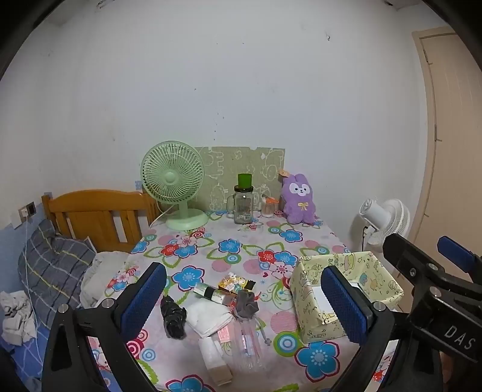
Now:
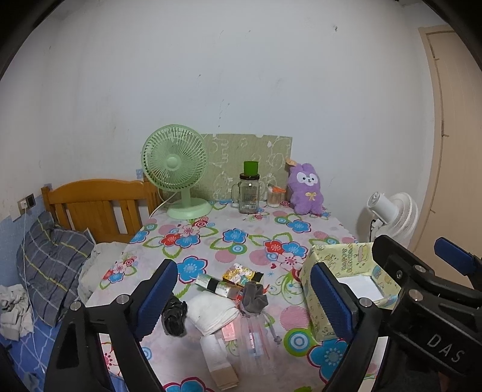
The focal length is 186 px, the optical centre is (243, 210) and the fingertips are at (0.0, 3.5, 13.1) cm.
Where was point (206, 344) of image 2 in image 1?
[204, 345]
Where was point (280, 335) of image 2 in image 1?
[270, 337]
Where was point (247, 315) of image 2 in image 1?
[240, 320]
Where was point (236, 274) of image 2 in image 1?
[230, 282]
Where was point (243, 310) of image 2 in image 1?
[237, 315]
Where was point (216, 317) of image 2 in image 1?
[212, 321]
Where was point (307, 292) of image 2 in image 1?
[295, 299]
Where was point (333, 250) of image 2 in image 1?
[319, 260]
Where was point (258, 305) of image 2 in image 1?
[250, 310]
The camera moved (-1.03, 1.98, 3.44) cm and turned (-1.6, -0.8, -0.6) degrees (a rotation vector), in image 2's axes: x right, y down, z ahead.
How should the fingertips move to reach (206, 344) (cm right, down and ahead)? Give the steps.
In image 1: (204, 345)
Lens distortion: too large to triangulate
Depth by eye ≈ 23.0 cm
Right of the camera ≈ -5.7 cm
Down from the camera ≈ 20.7 cm
From the fingertips = (right, down, depth) − fingertips = (-5.7, 20.7, 23.0) − (0.0, 3.5, 13.1) = (-5.7, 17.2, 9.9) cm
Between the fingers? no
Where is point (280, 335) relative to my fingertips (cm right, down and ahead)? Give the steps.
In image 1: (270, 337)
Lens distortion: too large to triangulate
Depth by eye ≈ 25.4 cm
Right of the camera ≈ 6.2 cm
Down from the camera ≈ 20.7 cm
From the fingertips = (right, down, depth) − fingertips = (6.2, 20.7, 25.4) − (0.0, 3.5, 13.1) = (6.2, 17.2, 12.3) cm
Between the fingers? no
